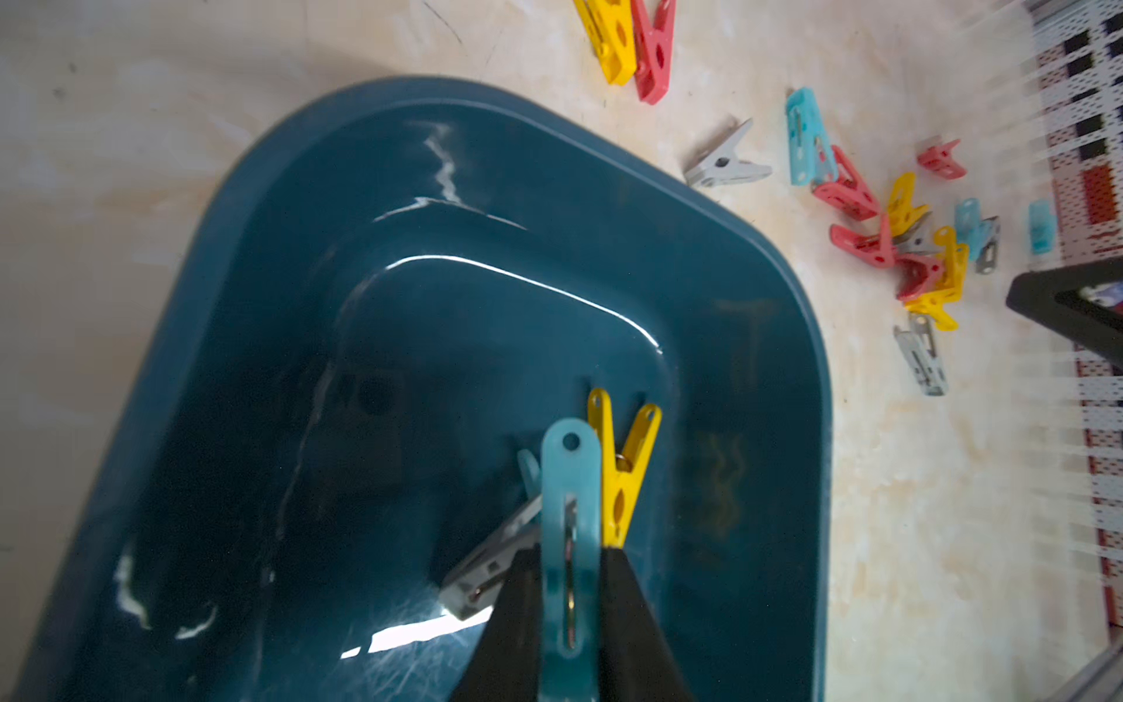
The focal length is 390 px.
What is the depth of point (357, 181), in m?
0.088
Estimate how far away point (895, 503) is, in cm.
25.9
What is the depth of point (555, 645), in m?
0.077
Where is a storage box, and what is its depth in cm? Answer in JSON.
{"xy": [425, 365], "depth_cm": 13.2}
